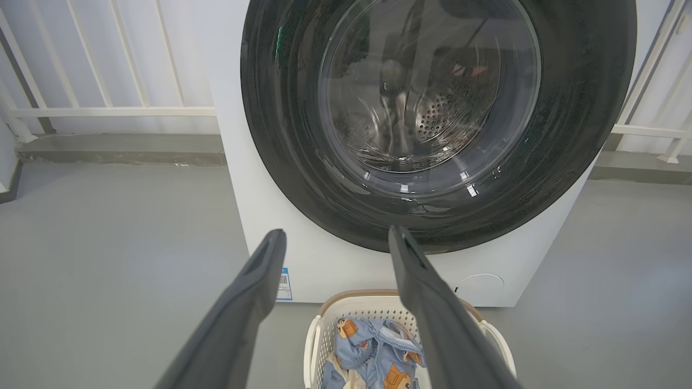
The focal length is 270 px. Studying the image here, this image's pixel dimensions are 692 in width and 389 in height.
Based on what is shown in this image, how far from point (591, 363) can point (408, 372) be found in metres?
0.393

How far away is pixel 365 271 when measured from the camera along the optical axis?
1.718ft

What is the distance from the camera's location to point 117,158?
1126mm

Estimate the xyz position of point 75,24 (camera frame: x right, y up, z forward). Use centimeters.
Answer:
(-94.5, 58.2, 89.9)

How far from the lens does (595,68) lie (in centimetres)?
27.9

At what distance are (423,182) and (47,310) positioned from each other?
33.92 inches

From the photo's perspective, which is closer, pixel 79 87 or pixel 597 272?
pixel 597 272

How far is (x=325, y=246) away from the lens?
0.488 meters

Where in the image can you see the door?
[567, 134]

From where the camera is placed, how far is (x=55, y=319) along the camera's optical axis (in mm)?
557

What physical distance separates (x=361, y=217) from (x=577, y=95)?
308mm

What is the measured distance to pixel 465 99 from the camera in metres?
0.383

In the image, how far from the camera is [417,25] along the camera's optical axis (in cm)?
32.4

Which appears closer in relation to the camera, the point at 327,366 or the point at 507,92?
the point at 507,92

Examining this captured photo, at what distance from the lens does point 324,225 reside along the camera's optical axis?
419 mm

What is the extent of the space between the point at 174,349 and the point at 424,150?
23.48 inches

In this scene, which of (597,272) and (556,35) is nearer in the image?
(556,35)

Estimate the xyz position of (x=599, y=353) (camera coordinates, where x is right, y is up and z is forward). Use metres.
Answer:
(0.510, -0.329, 0.504)
